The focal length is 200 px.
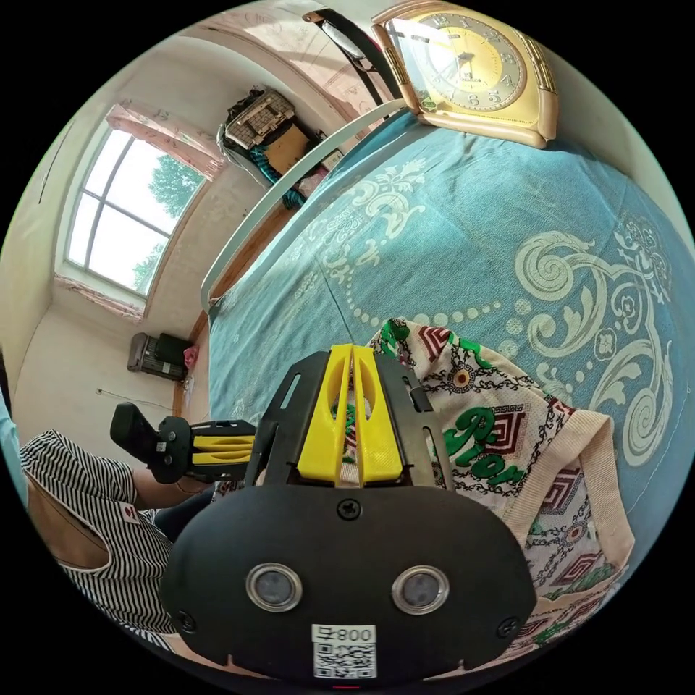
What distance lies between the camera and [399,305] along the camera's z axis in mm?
171

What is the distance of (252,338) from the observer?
303mm

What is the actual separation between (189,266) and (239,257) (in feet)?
2.434

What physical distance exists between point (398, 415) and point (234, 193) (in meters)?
2.673

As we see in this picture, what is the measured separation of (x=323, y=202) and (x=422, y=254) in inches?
10.84

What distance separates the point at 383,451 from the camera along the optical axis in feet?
0.213

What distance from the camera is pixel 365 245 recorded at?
0.718ft

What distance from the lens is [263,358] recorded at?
0.268 meters

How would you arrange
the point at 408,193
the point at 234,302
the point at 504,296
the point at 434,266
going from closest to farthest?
the point at 504,296
the point at 434,266
the point at 408,193
the point at 234,302

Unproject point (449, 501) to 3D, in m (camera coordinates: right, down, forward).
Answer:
(0.029, 0.042, 0.044)

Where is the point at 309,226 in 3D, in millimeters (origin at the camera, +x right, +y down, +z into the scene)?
(-67, -223, 320)

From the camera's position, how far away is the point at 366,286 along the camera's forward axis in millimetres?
199

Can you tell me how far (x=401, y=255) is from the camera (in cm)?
18.5

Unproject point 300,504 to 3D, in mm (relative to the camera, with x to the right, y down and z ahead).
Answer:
(-13, 41, 44)

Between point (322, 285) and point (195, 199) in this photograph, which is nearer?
point (322, 285)

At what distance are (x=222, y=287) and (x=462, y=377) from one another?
317.1cm

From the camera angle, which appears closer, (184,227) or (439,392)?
(439,392)

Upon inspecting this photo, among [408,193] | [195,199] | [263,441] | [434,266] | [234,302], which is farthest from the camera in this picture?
[195,199]

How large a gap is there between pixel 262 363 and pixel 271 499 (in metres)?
0.242

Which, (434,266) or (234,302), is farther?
(234,302)

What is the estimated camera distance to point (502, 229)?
5.03 inches

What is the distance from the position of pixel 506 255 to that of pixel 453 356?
0.320 ft

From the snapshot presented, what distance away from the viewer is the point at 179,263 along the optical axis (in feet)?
6.473
